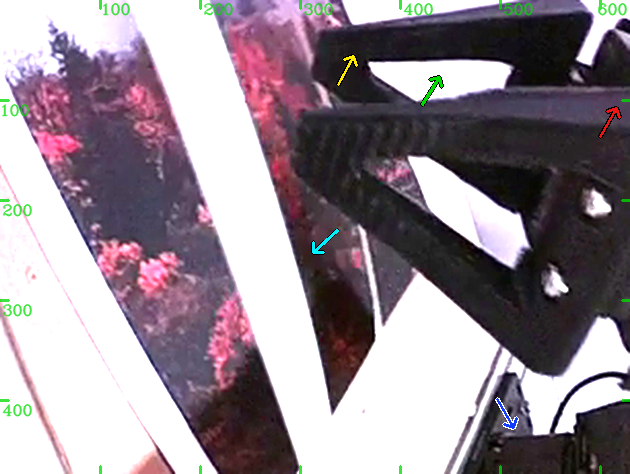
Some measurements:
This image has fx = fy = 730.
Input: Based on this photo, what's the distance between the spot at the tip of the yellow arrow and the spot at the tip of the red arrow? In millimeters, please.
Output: 75
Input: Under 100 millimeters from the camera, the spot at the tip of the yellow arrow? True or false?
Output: false
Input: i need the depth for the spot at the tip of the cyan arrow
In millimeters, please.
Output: 368
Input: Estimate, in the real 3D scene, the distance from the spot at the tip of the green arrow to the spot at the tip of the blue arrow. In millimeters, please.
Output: 289
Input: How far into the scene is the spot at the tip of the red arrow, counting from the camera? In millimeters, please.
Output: 138
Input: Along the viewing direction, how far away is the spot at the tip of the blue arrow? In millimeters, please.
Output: 553
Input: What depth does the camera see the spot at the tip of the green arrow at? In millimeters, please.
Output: 579
